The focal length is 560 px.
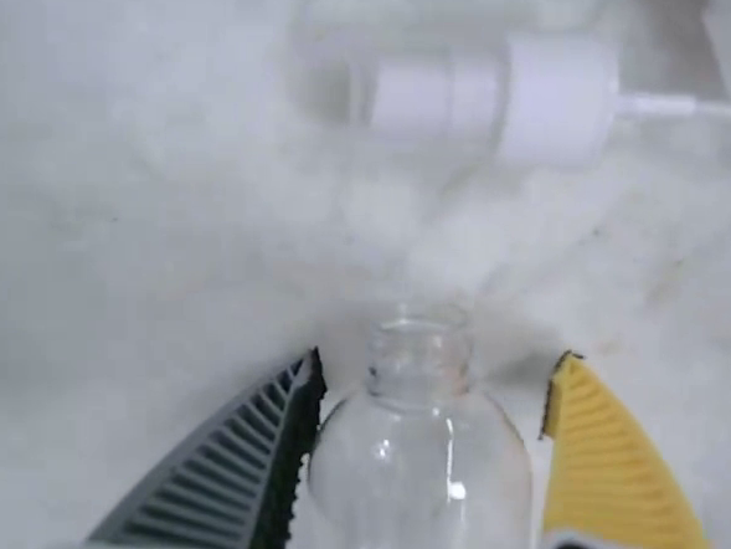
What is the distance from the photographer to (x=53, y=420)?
13.6 cm

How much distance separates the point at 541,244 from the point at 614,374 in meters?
0.038

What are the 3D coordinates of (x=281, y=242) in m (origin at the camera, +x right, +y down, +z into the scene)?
(-0.019, -0.007, 0.127)

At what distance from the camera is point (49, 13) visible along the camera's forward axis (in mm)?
113

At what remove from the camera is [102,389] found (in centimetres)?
13.5

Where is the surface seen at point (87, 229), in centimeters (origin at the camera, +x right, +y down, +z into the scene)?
(-6.2, -1.0, 12.5)

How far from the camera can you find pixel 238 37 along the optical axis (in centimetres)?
11.5

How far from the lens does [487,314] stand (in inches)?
5.22

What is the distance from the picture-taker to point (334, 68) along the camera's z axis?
0.117 meters

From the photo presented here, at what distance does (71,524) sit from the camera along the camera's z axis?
0.143 meters

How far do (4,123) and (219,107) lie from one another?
45 millimetres

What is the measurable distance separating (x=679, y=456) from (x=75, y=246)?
0.154 meters

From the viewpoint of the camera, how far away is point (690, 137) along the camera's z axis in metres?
0.122

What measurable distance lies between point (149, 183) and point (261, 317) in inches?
1.52

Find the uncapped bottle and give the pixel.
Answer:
[421, 481]
